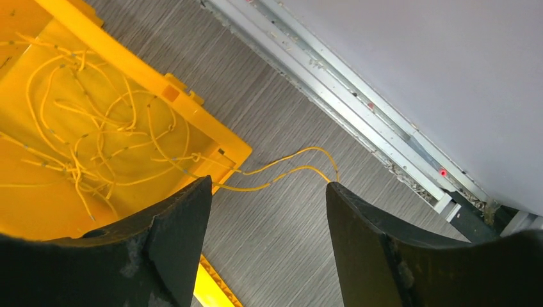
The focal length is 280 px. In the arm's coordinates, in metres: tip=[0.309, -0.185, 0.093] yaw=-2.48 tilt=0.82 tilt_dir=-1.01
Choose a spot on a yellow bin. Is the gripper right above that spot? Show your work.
Yellow bin: at (110, 134)
Where the gripper would land: (259, 168)
Error right in the picture ≈ -0.115 m
Error up in the picture ≈ 0.028 m
Picture right, in the arm's axes = (cos(yaw), sin(yaw)) = (cos(-2.48), sin(-2.48)) = (-0.789, -0.614)
Picture up, in the arm's axes = (-sin(yaw), cos(yaw)) = (0.614, -0.789)
Move = error right × picture right + error up × picture up = -0.115 × (-0.789, -0.614) + 0.028 × (0.614, -0.789) = (0.108, 0.049) m
New position = tip + move = (0.309, -0.185) + (0.108, 0.049) = (0.417, -0.136) m
Distance to move = √(0.108² + 0.049²) = 0.119 m
Lined up (within 0.02 m)? 0.119 ≥ 0.02, so no
